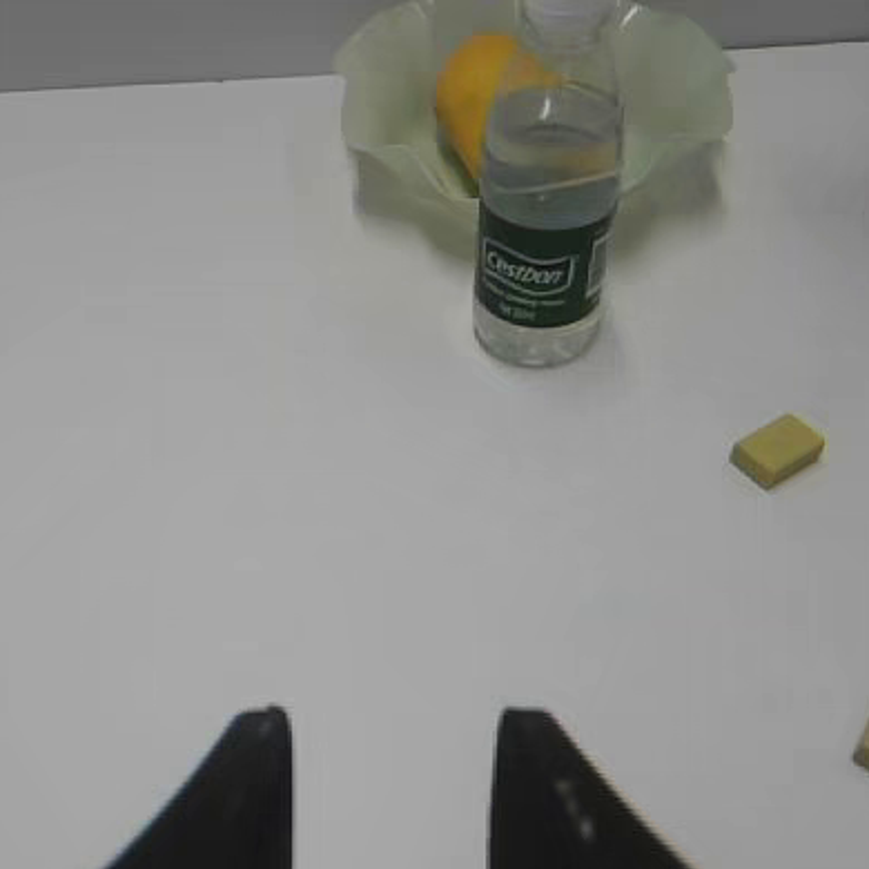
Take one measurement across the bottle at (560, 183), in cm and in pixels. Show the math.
Actual span ≈ 5.5 cm
Edge pixels: (482, 179), (618, 186)
Span in pixels = √((618 − 482)² + (186 − 179)²) = 136 px
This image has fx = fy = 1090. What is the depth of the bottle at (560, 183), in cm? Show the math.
Depth = focal length × actual span / span in pixels = 1090 × 5.5 / 136 = 44.1 cm
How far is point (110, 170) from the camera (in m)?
0.62
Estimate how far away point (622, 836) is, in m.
0.09
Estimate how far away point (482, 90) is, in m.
0.57
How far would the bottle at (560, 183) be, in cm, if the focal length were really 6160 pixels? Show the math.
Depth = focal length × actual span / span in pixels = 6160 × 5.5 / 136 = 249.1 cm
